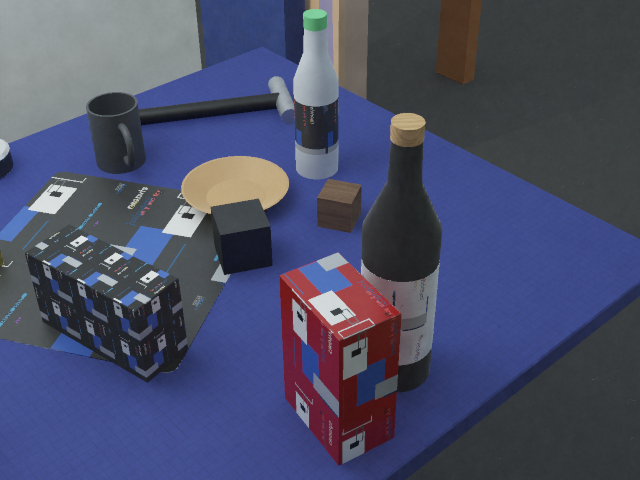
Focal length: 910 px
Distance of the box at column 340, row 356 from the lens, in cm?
78 cm

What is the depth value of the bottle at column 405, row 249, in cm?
83 cm

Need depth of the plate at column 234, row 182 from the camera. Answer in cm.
125 cm

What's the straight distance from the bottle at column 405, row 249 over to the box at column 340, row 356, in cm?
12 cm

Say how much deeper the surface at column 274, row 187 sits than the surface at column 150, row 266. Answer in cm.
28 cm

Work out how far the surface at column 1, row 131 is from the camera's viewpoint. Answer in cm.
158 cm

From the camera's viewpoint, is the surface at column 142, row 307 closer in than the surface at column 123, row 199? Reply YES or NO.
YES

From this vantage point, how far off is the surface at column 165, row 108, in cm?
138 cm

